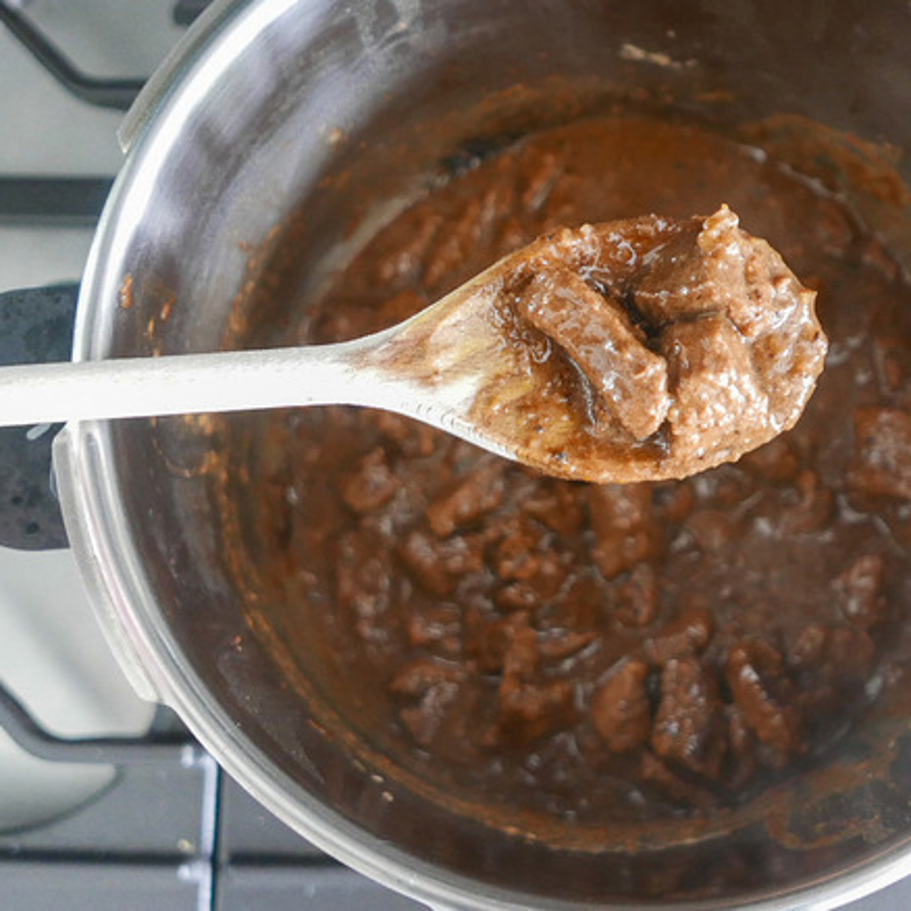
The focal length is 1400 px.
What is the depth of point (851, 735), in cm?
34.6
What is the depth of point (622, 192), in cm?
37.3
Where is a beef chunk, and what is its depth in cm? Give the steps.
Position in the image: (600, 348)
Edges: (535, 273), (662, 425)
Size in the image = sqrt((662 - 535)**2 + (425 - 273)**2) = 198 px
Real size ~ 4.0 cm
Distance = focal length * real size / size in the image = 1400 * 4.0 / 198 = 28.3 cm
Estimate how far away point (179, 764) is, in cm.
32.7
